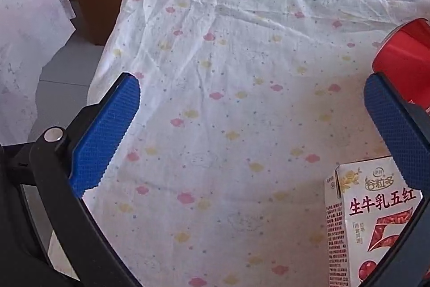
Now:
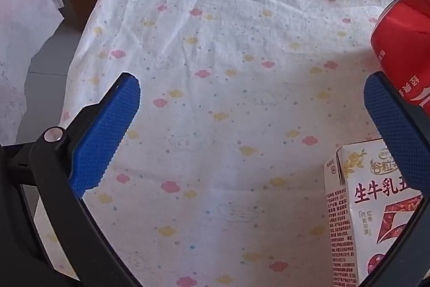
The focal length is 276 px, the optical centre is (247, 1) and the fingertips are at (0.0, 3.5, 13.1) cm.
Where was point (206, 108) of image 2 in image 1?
[219, 127]
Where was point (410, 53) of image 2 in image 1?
[408, 78]
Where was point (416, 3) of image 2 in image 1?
[415, 33]
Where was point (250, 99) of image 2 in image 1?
[259, 120]
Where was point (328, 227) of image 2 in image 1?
[327, 236]
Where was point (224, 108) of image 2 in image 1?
[235, 127]
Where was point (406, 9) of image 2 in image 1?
[406, 38]
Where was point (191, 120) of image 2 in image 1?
[205, 138]
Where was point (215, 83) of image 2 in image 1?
[228, 104]
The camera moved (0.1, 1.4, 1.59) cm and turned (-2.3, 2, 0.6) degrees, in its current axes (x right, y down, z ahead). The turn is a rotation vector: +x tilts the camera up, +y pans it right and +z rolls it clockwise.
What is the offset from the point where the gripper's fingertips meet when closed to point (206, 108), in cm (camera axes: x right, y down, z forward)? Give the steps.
Same point in image 1: (219, 127)
Lens distortion: too large to triangulate
Depth by eye ≈ 17.0 cm
Right of the camera ≈ -2.7 cm
Down from the camera ≈ 7.0 cm
Offset = (right, down, depth) − fingertips = (-2.7, 7.0, 17.0) − (0.0, 3.5, 13.1) = (-2.7, 3.5, 3.9) cm
Is that point where the fingertips would close? no
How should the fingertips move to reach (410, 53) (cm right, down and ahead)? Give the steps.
Same point in image 1: (408, 78)
Lens distortion: too large to triangulate
Depth by eye ≈ 16.5 cm
Right of the camera ≈ 11.4 cm
Down from the camera ≈ 3.6 cm
Offset = (right, down, depth) − fingertips = (11.4, 3.6, 16.5) − (0.0, 3.5, 13.1) = (11.4, 0.1, 3.4) cm
Is that point where the fingertips would close? no
